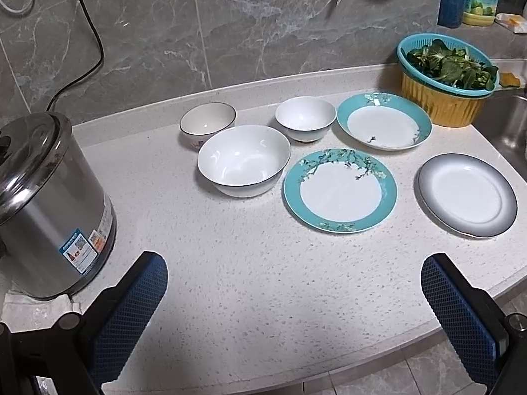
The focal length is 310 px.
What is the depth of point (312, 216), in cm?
47.1
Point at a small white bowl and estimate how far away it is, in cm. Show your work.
Pixel: (304, 118)
Edge pixels: (275, 119), (334, 119)
Apparent size = 334 - 275 = 59 px
Real size ≈ 12.2 cm
Distance from the camera = focal length * real size / apparent size = 310 * 12.2 / 59 = 64.1 cm
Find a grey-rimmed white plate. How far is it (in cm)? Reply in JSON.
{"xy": [467, 195], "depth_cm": 49.3}
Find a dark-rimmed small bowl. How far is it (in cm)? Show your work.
Pixel: (207, 121)
Edge pixels: (184, 134), (230, 105)
Apparent size = sqrt((230 - 184)^2 + (134 - 105)^2) = 54 px
Real size ≈ 11.5 cm
Distance from the camera = focal length * real size / apparent size = 310 * 11.5 / 54 = 66.0 cm
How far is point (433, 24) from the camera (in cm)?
69.0
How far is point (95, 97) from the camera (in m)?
0.579
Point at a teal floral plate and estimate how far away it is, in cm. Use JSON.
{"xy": [339, 190], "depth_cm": 51.4}
